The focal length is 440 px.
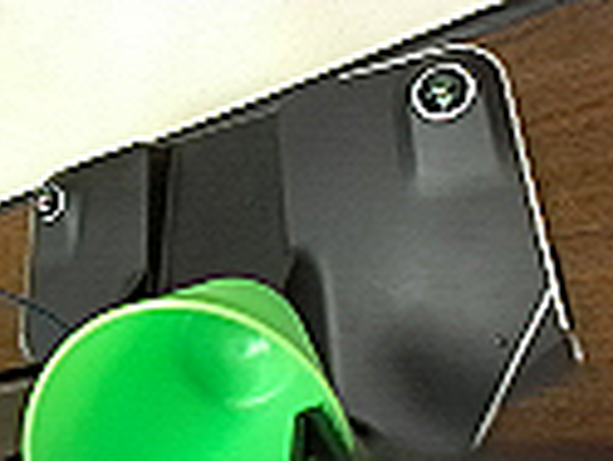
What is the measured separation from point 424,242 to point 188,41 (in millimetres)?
693

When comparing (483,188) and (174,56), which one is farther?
(174,56)

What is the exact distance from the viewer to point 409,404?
39.1 cm

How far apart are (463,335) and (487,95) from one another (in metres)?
0.218

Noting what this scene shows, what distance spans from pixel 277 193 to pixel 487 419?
0.998 feet

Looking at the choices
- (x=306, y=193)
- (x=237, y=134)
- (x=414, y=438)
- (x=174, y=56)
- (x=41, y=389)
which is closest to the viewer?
(x=41, y=389)

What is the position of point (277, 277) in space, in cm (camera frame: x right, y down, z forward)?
(-3.3, 5.1, 48.5)

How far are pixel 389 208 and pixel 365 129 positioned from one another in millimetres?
88

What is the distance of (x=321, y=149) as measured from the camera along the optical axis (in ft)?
1.559

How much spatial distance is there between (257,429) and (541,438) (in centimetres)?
40.4

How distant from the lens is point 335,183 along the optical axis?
1.513ft

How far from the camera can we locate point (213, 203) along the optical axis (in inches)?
22.16

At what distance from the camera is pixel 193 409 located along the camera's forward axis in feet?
0.565

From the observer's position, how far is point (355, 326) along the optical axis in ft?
1.381

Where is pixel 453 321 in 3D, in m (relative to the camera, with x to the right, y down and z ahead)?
(0.125, 0.078, 0.394)

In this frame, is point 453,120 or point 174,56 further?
point 174,56

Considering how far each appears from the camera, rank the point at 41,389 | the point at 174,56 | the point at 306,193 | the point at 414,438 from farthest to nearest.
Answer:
the point at 174,56
the point at 306,193
the point at 414,438
the point at 41,389

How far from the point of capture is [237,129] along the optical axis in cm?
58.2

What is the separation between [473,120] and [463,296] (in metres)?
0.162

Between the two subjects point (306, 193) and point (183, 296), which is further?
point (306, 193)

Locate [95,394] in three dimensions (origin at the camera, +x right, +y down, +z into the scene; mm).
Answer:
(-69, 54, 140)

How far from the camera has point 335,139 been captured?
0.471 meters

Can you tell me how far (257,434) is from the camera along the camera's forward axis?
0.554 ft
